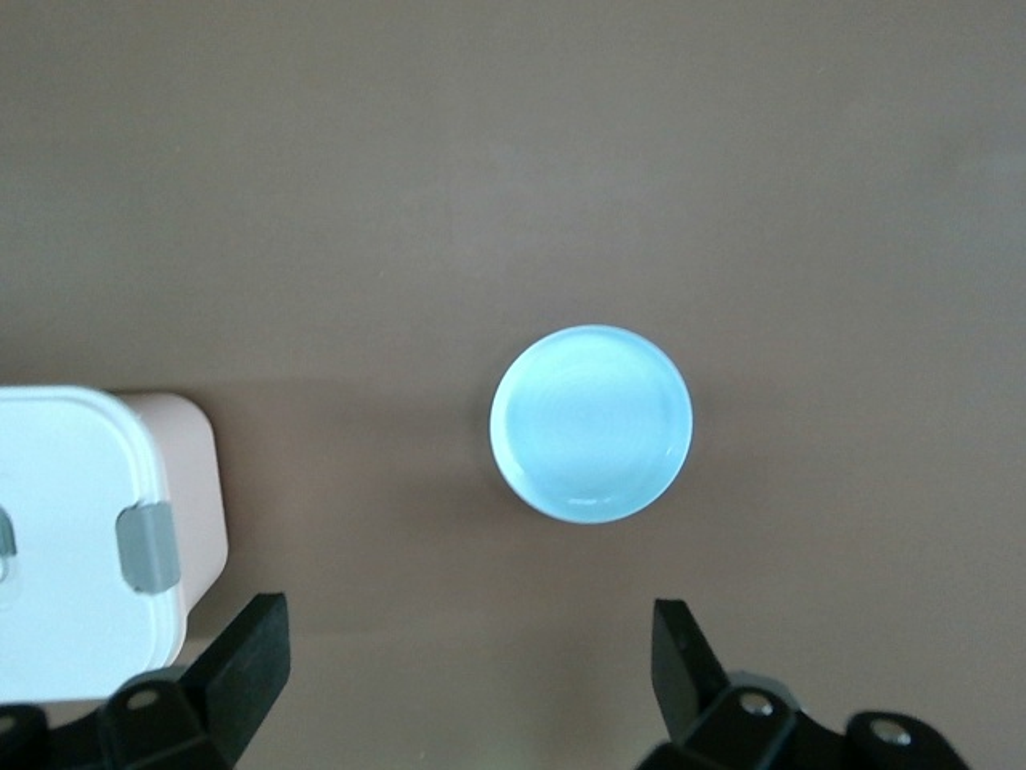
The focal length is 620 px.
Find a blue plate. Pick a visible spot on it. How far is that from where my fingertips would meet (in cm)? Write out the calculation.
Where the fingertips would meet: pixel (476, 613), depth ≈ 16.4 cm
Blue plate: pixel (593, 405), depth ≈ 57.9 cm
Forward = object depth - fingertip depth = 57.9 - 16.4 = 41.5 cm
Right of the fingertips ≈ 8.2 cm
Down from the fingertips ≈ -4.3 cm
Total distance = √(forward² + right² + down²) = √(41.5² + 8.2² + (-4.3)²) = 42.5 cm
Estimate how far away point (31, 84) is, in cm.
54.4
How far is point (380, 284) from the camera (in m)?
0.57
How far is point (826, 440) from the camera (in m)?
0.58
